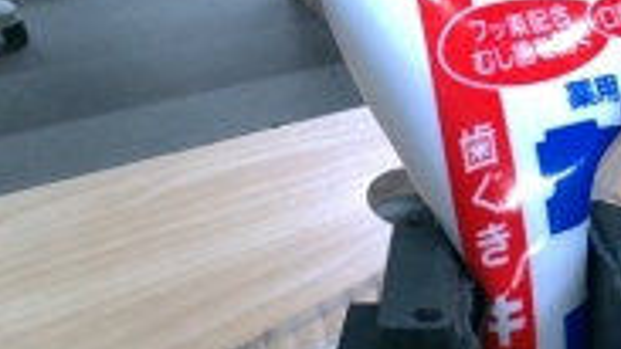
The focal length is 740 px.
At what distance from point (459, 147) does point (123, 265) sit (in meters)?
0.239

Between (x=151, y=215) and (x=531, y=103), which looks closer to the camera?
(x=531, y=103)

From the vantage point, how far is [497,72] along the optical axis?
0.299 ft

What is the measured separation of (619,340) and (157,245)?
0.259 metres

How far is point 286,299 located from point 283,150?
0.104 meters

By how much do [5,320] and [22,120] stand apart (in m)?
1.359

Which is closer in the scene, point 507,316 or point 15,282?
point 507,316

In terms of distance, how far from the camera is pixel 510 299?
0.088 meters

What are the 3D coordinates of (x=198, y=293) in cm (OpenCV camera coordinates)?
(-4.2, 4.6, 29.5)

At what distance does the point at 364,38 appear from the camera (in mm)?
98

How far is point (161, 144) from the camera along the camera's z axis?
4.891 feet

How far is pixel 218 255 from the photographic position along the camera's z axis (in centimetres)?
31.2

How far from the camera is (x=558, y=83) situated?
0.298 feet

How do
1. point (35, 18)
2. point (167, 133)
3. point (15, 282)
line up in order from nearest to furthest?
point (15, 282) < point (167, 133) < point (35, 18)

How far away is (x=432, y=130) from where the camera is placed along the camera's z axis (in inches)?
3.66

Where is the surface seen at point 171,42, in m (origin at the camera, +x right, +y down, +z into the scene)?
(-0.313, -0.307, 1.836)

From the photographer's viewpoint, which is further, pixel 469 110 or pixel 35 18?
pixel 35 18

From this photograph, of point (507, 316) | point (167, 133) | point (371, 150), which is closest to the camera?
point (507, 316)

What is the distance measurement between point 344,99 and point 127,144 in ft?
1.480

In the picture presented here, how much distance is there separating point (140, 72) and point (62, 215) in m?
1.421

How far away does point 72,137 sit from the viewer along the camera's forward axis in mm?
1510

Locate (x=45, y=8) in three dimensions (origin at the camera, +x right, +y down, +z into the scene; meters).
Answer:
(-0.635, -0.405, 1.987)

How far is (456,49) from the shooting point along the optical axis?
0.303ft
